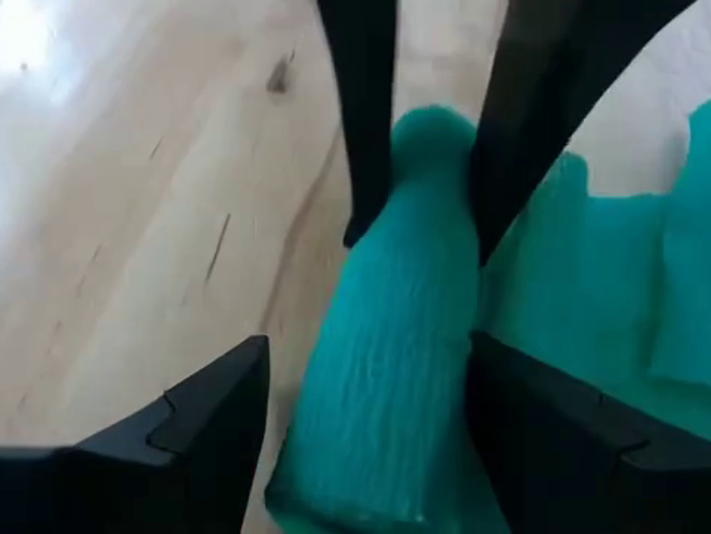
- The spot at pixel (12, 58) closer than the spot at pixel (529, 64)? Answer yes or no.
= no
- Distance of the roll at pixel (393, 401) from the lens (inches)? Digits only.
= 4
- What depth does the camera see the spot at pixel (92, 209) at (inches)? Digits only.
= 5
